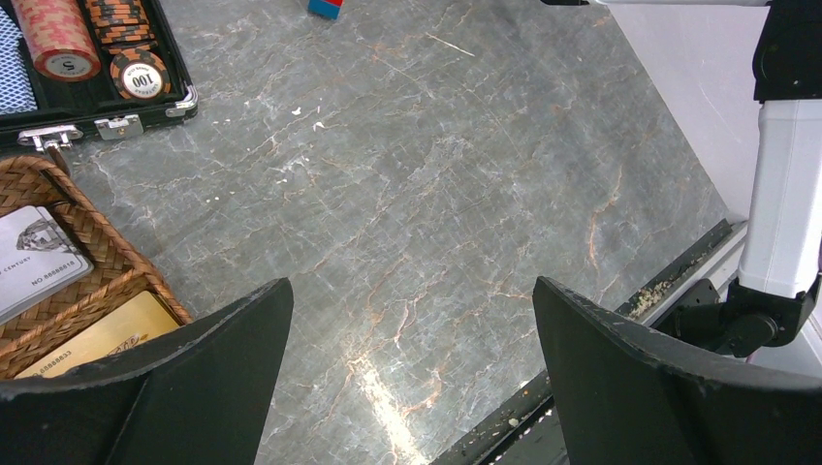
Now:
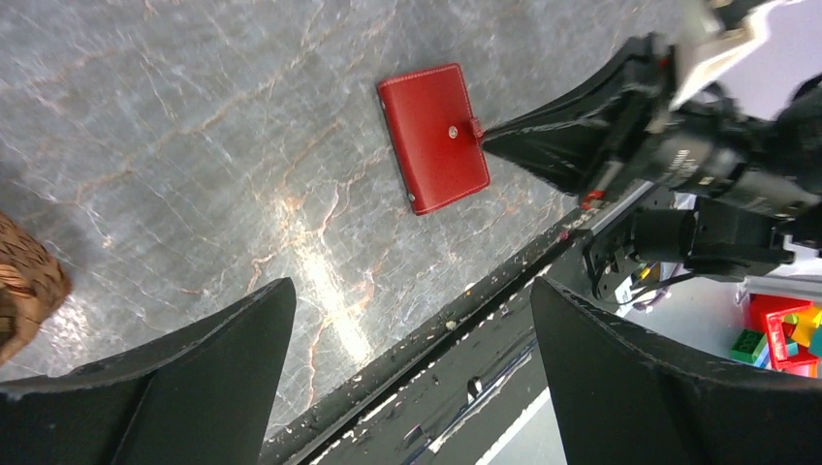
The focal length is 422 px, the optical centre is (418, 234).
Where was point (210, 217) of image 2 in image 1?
[319, 330]
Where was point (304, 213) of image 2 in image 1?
[384, 325]
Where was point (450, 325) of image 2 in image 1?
[512, 422]
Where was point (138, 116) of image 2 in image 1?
[276, 265]
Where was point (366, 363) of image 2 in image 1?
[439, 453]
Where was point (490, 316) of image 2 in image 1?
[549, 412]
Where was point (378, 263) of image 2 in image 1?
[443, 363]
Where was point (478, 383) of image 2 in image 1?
out of view
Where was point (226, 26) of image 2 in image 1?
[329, 203]
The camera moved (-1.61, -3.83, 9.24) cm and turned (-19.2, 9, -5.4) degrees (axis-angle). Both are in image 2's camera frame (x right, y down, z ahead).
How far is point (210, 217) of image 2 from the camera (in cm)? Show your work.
Match in image 1: (319, 330)
Lens distortion: small
With the camera's turn undone = (319, 330) rotated by (19.2, -9, 5.4) degrees = (245, 175)
Parallax in y = 175 - 217 = -42 px
Pixels from centre = 175 - 234 = -59 px
Depth = (focal length × move down - pixels from centre × move ahead) / parallax = (422 × (-3.83) - (-59) × 9.24) / (-42) = (-1616.26 - (-545.16)) / (-42) = -1071.1 / (-42) = 25.5 cm
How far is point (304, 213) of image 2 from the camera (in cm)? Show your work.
Match in image 1: (384, 325)
Lens distortion: small
With the camera's turn undone = (384, 325) rotated by (19.2, -9, 5.4) degrees = (314, 176)
Parallax in y = 176 - 213 = -37 px
Pixels from centre = 176 - 234 = -58 px
Depth = (focal length × move down - pixels from centre × move ahead) / parallax = (422 × (-3.83) - (-58) × 9.24) / (-37) = (-1616.26 - (-535.92)) / (-37) = -1080.34 / (-37) = 29.2 cm
